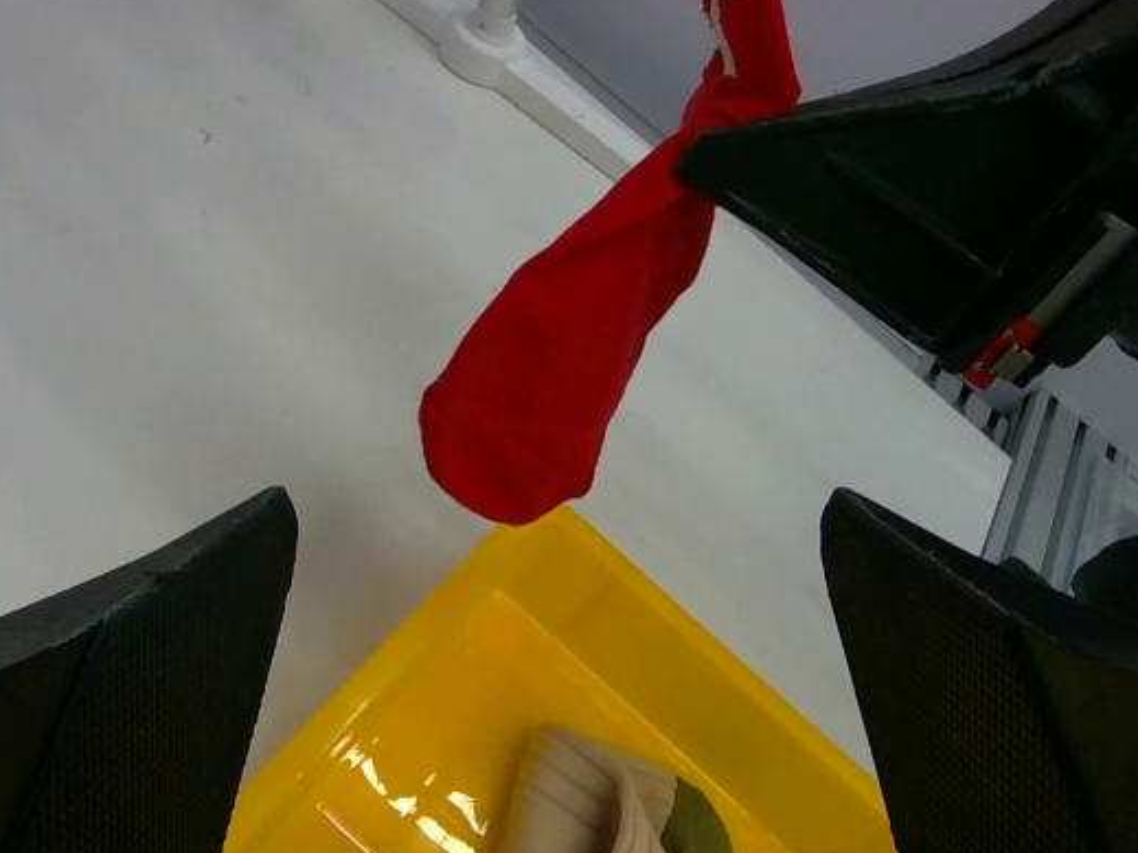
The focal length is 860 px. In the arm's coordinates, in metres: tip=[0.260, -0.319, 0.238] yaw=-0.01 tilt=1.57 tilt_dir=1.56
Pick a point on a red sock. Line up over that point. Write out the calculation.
Red sock: pixel (518, 408)
Going straight down, the gripper lands at: (325, 826)
Gap right in the image ≈ 0.012 m
Gap up in the image ≈ 0.075 m
Image right, in the arm's axes = (cos(yaw), sin(yaw)) = (cos(-0.01), sin(-0.01)) = (1.000, -0.010)
Image up, in the arm's axes = (-sin(yaw), cos(yaw)) = (0.010, 1.000)
Move = gap right × image right + gap up × image up = 0.012 × (1.000, -0.010) + 0.075 × (0.010, 1.000) = (0.013, 0.075) m
Goal = tip + move = (0.260, -0.319) + (0.013, 0.075) = (0.273, -0.244) m
Length of the move = √(0.013² + 0.075²) = 0.076 m
Already lined up (within 0.02 m)? 0.076 ≥ 0.02, so no
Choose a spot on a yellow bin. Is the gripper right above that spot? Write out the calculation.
Yellow bin: pixel (547, 628)
Going straight down, the gripper lands at: (325, 826)
Gap right in the image ≈ 0.081 m
Gap up in the image ≈ 0.089 m
Image right, in the arm's axes = (cos(yaw), sin(yaw)) = (cos(-0.01), sin(-0.01)) = (1.000, -0.010)
Image up, in the arm's axes = (-sin(yaw), cos(yaw)) = (0.010, 1.000)
Move = gap right × image right + gap up × image up = 0.081 × (1.000, -0.010) + 0.089 × (0.010, 1.000) = (0.082, 0.088) m
Goal = tip + move = (0.260, -0.319) + (0.082, 0.088) = (0.342, -0.231) m
Length of the move = √(0.082² + 0.088²) = 0.120 m
Lined up (within 0.02 m)? 0.120 ≥ 0.02, so no
